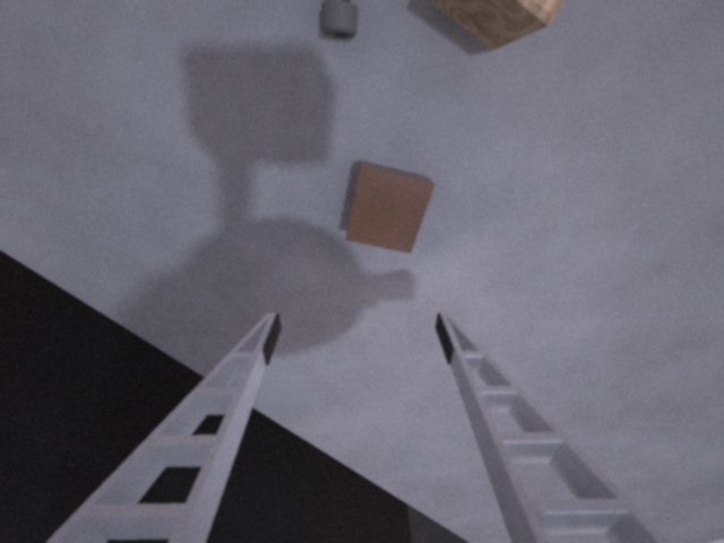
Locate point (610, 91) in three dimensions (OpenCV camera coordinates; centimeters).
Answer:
(10.0, -7.3, 11.3)

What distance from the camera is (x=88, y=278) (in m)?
0.152

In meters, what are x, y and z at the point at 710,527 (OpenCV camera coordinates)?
(0.411, 0.302, 0.331)

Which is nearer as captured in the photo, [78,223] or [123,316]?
[78,223]

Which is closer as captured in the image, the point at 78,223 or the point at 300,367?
the point at 78,223

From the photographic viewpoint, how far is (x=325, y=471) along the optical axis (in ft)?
1.616

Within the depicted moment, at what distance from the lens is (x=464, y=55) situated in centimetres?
10.7

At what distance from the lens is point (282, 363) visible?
18.6cm

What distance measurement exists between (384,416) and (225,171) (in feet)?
0.646

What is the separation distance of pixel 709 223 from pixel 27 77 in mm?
310

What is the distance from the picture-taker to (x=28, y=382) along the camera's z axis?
27.0cm

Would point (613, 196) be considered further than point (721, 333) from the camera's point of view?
No

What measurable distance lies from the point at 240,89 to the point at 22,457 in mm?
362

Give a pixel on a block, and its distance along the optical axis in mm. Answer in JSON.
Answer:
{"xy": [388, 207], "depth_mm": 119}

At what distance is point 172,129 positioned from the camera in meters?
0.117

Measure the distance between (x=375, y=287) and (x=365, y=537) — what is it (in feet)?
1.814

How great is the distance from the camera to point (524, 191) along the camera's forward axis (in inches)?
5.22

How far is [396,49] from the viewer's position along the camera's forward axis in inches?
4.15
